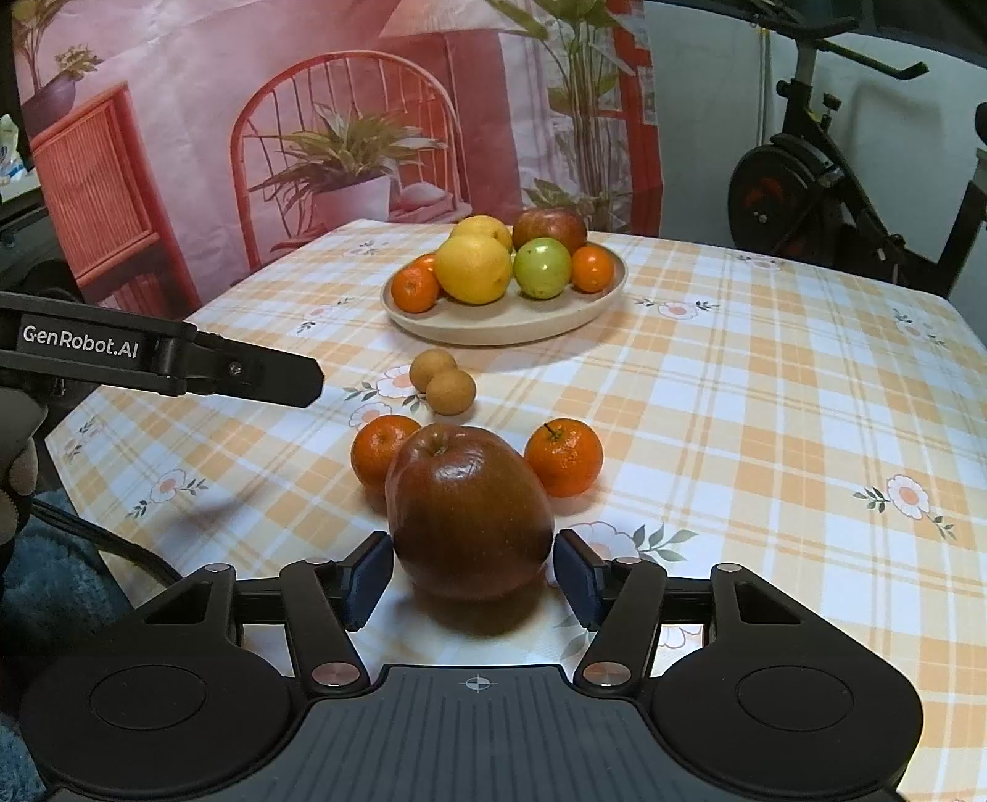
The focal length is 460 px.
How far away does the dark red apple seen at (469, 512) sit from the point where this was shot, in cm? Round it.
13 centimetres
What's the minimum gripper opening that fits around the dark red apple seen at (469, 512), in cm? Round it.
5 centimetres
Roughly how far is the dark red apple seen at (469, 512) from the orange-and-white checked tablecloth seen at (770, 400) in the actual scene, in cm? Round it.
21 centimetres
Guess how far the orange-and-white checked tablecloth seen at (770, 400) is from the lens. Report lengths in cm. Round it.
23 centimetres
